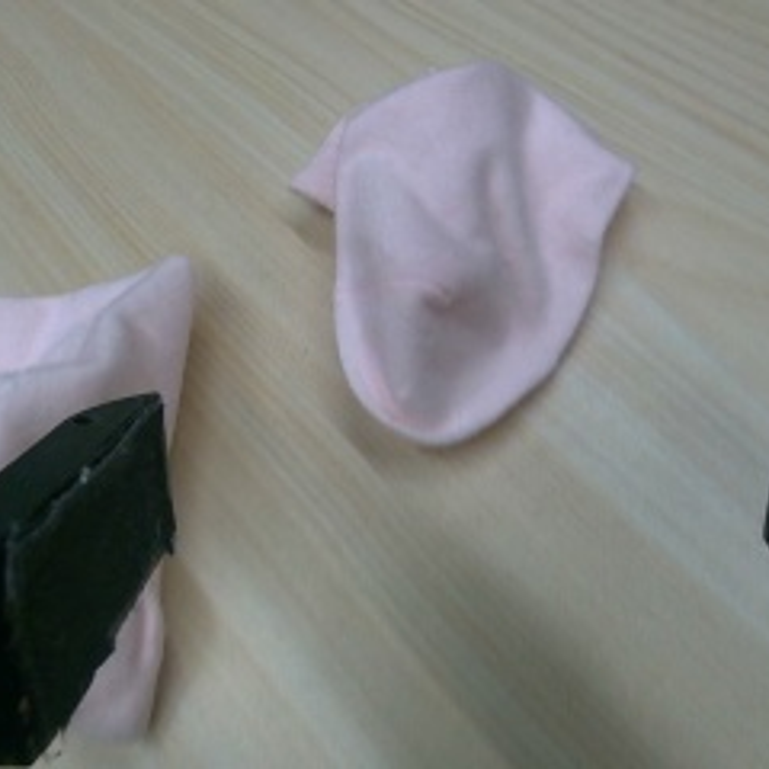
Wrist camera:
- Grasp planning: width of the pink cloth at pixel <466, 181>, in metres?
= 0.083
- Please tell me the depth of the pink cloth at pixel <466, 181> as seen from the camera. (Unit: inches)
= 6.4
